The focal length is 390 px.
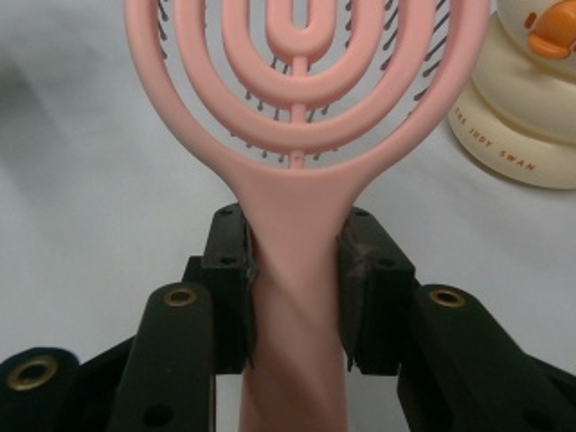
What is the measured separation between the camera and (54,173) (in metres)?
0.223

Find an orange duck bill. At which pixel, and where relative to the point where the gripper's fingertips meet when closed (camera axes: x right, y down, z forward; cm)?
(557, 24), offset (10.9, -8.3, 5.3)

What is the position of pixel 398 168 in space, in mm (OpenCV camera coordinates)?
(64, -28, 235)

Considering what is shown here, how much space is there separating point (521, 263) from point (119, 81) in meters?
0.276

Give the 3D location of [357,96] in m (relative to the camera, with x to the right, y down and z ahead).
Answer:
(0.047, -0.083, 0.276)

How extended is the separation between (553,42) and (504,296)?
111 mm

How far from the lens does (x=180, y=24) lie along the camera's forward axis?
0.077m

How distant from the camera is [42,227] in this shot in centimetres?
20.1

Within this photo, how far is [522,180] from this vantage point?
0.221 meters

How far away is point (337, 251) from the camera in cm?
8.9

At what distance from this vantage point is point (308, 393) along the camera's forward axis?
8.6 cm

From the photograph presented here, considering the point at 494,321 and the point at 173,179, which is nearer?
the point at 494,321

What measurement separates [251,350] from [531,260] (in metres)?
0.176

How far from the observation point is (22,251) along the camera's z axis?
0.629 feet

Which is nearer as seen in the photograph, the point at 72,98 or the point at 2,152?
the point at 2,152

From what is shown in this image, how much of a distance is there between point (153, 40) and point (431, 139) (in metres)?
0.205

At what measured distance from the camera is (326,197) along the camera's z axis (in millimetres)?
87

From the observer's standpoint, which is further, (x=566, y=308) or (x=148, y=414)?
(x=566, y=308)
